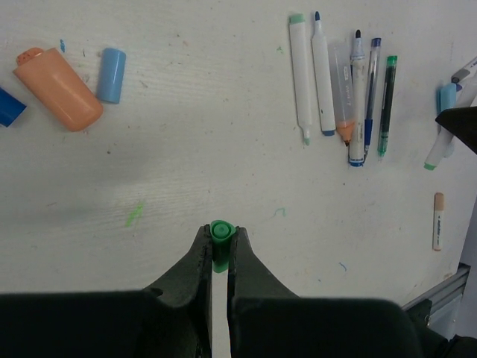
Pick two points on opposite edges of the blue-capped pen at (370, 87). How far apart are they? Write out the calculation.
True size ≈ 12.2 cm
Endpoints: (364, 153), (376, 38)
Size in the image = √((376 - 364)² + (153 - 38)²) = 116 px
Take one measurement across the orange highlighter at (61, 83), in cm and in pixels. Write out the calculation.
True size ≈ 2.3 cm
Endpoints: (42, 102), (74, 72)
Size in the image = √((74 - 42)² + (102 - 72)²) = 44 px
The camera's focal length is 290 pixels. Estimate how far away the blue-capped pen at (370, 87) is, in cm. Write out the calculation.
Depth = focal length × true size / size in the image = 290 × 12.2 / 116 = 30.5 cm
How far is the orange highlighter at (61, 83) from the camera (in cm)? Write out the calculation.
Depth = focal length × true size / size in the image = 290 × 2.3 / 44 = 15.2 cm
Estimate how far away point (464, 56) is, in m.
0.432
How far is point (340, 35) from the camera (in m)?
0.277
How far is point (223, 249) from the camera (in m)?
0.108
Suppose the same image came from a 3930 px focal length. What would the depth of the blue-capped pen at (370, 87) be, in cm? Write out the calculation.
Depth = focal length × true size / size in the image = 3930 × 12.2 / 116 = 413.3 cm
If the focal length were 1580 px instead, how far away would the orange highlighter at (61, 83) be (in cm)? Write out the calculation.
Depth = focal length × true size / size in the image = 1580 × 2.3 / 44 = 82.6 cm
